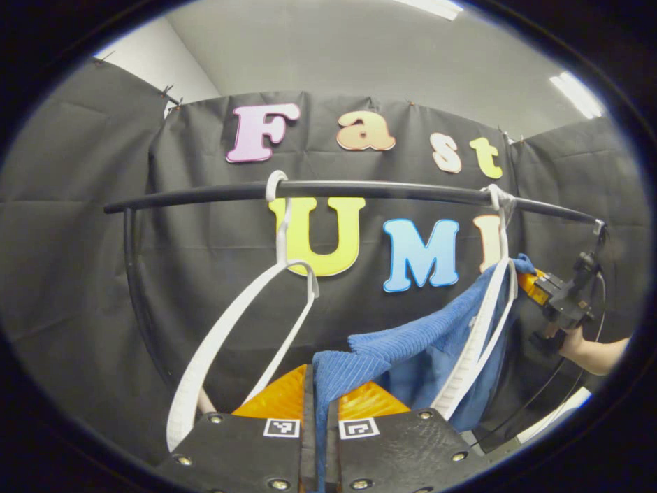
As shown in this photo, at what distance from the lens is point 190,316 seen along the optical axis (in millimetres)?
695

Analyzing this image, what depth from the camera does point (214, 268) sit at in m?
0.72

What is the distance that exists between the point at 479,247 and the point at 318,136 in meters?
0.92

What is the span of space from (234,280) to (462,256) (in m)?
0.95

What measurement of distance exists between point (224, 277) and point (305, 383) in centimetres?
71.3

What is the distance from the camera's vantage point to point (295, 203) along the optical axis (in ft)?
2.54

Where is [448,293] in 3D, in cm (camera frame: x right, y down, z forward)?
(53.4, 23.2, 87.1)

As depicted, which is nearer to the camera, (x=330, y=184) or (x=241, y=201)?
(x=330, y=184)

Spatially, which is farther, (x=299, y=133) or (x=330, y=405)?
(x=299, y=133)

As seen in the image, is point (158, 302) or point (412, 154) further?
point (412, 154)

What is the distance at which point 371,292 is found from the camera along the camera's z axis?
2.655ft

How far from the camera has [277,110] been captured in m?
0.78

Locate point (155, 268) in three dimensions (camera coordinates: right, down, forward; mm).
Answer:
(-663, 96, 668)

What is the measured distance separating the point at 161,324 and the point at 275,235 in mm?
639

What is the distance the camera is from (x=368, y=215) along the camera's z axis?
2.665 feet

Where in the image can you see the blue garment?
[410,345]

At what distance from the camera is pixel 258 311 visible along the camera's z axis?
71.5 centimetres

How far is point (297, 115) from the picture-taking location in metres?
0.80
